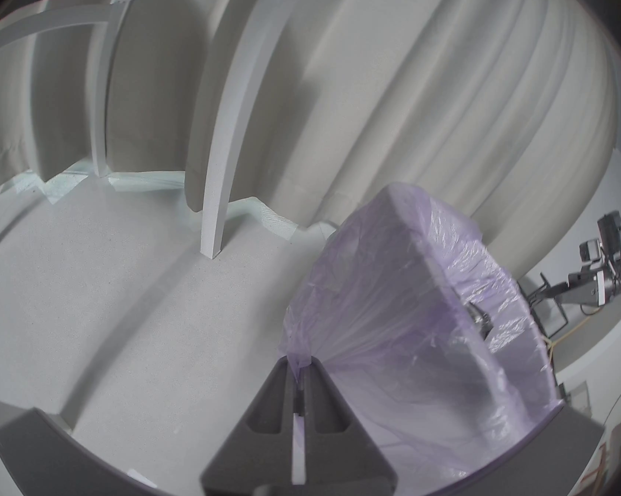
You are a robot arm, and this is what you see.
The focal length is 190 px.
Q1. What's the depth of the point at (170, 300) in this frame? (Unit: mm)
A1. 214 millimetres from the camera.

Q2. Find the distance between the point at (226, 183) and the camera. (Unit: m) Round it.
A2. Roughly 0.21 metres from the viewpoint.

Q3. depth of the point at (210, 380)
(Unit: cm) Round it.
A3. 18 centimetres, roughly.

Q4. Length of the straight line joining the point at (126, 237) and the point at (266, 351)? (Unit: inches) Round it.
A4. About 12 inches, straight-line.

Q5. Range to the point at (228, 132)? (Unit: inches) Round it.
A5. 7 inches.

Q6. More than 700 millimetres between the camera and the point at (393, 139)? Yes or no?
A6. No.

